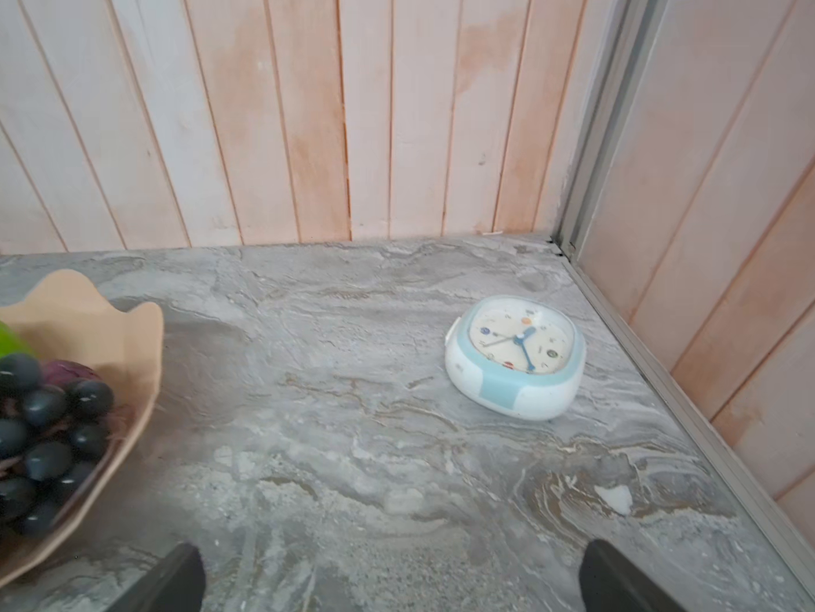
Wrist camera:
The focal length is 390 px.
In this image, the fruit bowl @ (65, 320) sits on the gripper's left.
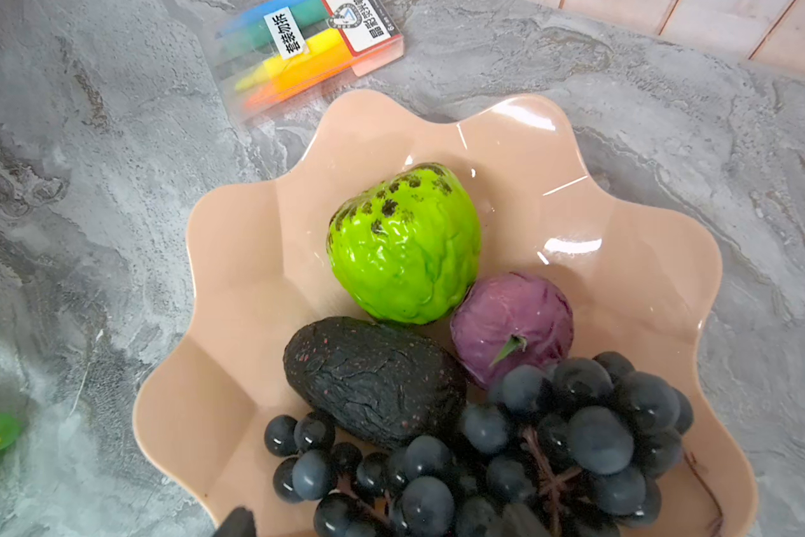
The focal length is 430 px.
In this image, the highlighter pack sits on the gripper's left.
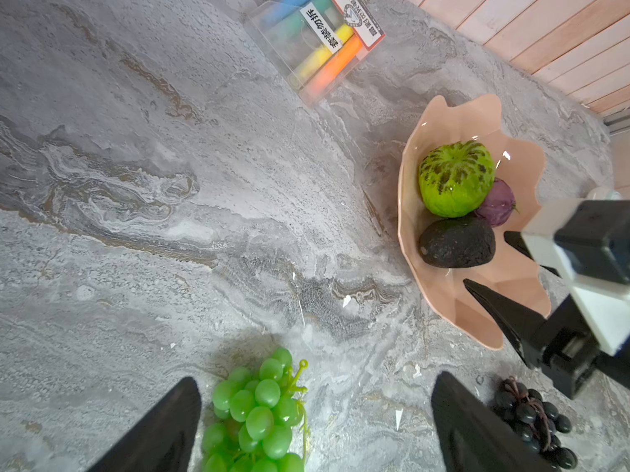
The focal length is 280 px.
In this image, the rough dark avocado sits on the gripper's right.
